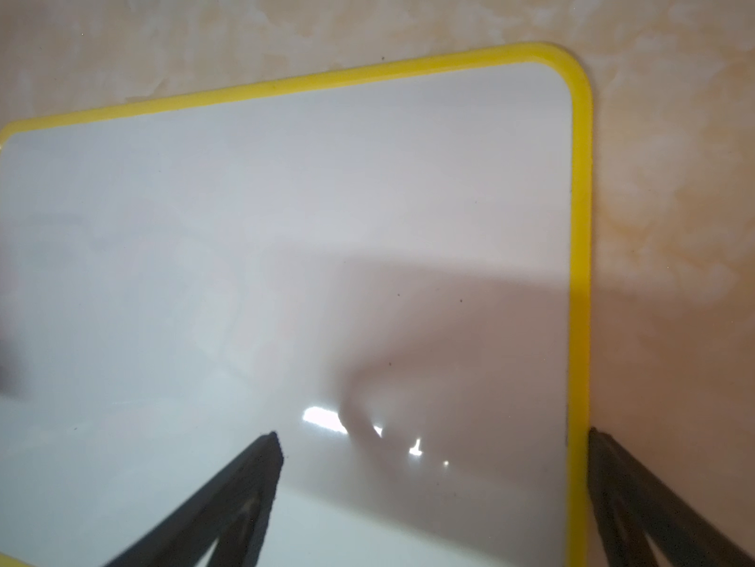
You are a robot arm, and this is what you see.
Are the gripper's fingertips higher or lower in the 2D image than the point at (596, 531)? Higher
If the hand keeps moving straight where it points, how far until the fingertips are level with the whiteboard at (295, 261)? Approx. 5 cm
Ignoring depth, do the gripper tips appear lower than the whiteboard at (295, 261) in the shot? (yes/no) Yes
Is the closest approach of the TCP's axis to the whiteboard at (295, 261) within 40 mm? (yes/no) No
